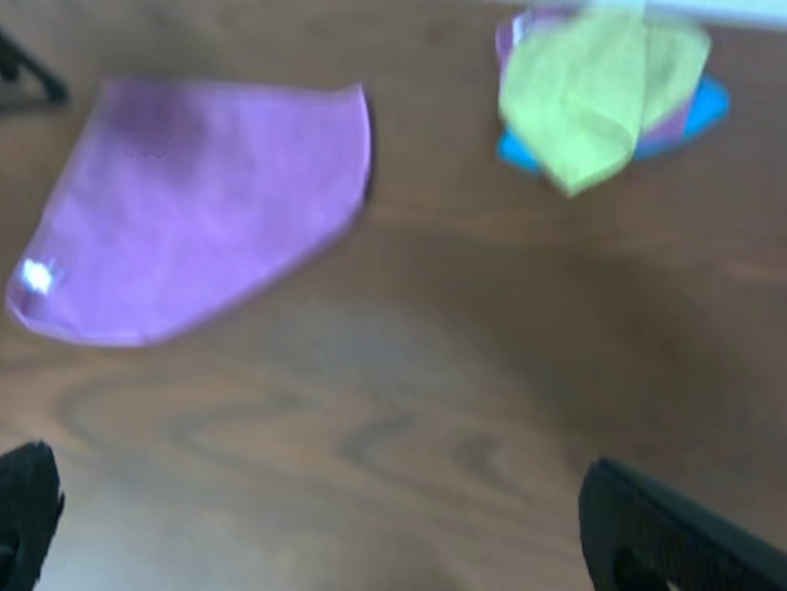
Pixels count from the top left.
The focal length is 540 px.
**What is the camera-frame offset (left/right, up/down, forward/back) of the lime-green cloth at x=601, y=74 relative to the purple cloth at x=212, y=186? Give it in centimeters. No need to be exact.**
right 37 cm, up 10 cm, back 3 cm

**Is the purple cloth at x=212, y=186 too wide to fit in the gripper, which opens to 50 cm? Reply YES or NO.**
NO

